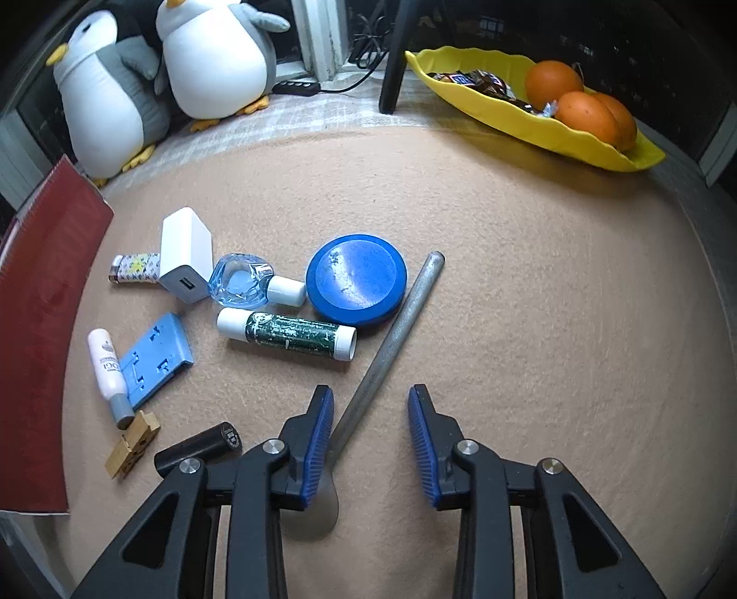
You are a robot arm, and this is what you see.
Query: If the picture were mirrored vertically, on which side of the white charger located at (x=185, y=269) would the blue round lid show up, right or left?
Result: right
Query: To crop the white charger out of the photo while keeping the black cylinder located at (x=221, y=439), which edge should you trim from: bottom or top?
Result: top
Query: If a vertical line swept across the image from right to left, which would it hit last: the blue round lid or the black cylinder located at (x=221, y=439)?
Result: the black cylinder
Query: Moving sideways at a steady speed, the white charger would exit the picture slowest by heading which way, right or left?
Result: right
